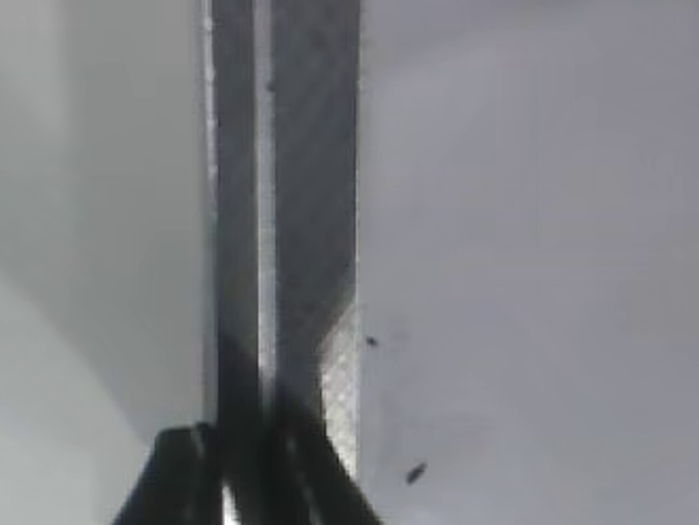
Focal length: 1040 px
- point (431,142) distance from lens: 10.3 centimetres.
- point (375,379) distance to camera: 11.2 centimetres.
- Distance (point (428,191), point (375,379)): 2.2 centimetres.
